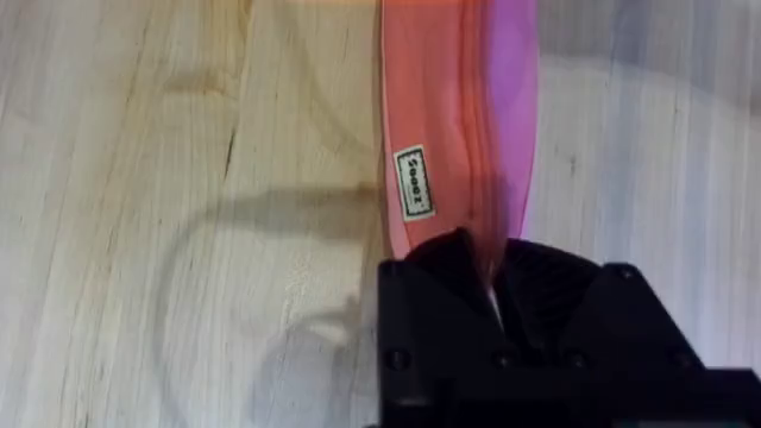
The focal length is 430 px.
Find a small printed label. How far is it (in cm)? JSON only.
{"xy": [410, 162], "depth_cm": 22.0}
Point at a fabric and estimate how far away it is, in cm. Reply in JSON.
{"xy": [460, 49], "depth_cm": 19.3}
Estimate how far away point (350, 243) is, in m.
0.258
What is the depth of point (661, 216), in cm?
26.7
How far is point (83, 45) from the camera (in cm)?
26.5
